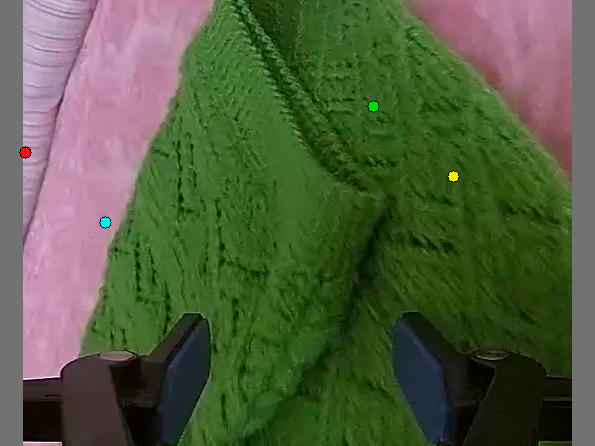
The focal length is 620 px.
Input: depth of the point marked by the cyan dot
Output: Roughly 0.555m
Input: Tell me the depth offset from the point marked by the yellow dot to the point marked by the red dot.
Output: Roughly 0.696m
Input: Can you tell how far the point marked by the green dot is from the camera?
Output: Roughly 0.177m
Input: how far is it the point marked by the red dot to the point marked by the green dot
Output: Roughly 0.789m
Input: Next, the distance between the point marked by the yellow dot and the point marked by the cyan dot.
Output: Roughly 0.458m
